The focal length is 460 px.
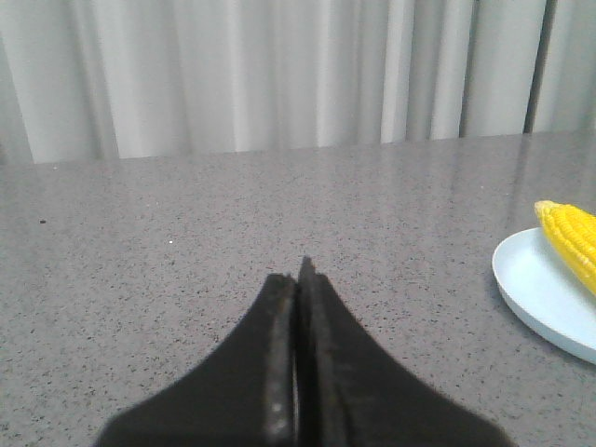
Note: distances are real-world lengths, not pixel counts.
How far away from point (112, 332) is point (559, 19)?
747mm

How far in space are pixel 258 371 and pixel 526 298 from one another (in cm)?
34.9

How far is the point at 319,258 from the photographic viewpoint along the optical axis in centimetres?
43.2

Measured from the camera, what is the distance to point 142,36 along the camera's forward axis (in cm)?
64.4

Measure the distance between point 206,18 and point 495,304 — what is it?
529 millimetres

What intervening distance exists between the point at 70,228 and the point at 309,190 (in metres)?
0.279

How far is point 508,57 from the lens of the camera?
719mm

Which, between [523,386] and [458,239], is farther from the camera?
[458,239]

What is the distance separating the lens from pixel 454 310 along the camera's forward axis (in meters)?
0.357

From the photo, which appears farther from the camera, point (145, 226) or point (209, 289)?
point (145, 226)

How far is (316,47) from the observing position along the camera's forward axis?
67.9 centimetres

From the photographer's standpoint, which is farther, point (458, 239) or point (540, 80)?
point (540, 80)

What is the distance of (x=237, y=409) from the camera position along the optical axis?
0.060 metres

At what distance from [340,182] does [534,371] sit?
0.345m

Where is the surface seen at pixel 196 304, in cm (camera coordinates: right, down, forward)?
(-8.4, 8.3, 37.6)

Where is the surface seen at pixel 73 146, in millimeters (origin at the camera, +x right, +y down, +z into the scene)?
(-345, -86, 704)

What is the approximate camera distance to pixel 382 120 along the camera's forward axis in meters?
0.741

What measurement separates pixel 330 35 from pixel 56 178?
44.1 centimetres

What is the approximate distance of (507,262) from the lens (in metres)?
0.396

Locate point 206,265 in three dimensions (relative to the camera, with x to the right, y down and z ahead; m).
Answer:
(-0.087, 0.059, 0.428)

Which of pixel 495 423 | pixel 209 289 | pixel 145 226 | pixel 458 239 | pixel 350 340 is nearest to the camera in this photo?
pixel 350 340

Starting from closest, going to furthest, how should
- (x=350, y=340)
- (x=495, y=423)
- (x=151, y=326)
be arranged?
1. (x=350, y=340)
2. (x=495, y=423)
3. (x=151, y=326)

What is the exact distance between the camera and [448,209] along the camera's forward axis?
51.6 centimetres
